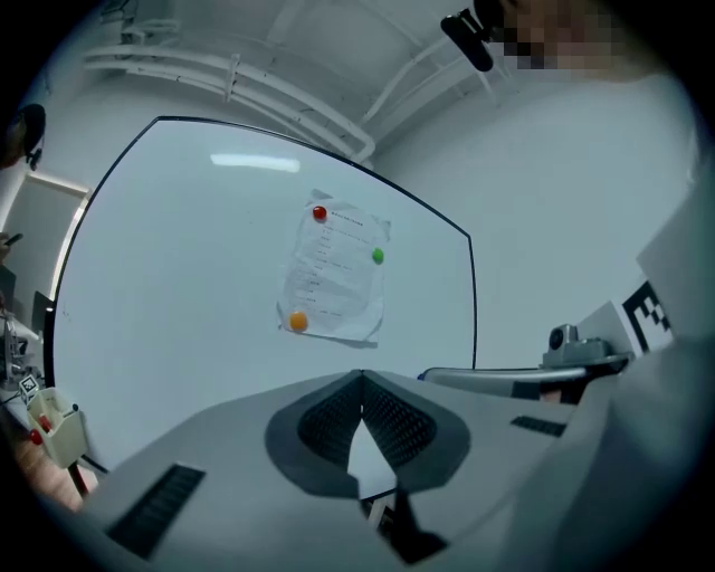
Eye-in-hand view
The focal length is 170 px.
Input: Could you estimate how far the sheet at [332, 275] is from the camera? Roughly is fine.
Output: 32 centimeters
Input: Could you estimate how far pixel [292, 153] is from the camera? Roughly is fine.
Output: 33 centimeters
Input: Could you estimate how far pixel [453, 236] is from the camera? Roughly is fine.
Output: 57 centimeters
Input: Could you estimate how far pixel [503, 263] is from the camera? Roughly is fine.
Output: 59 centimeters
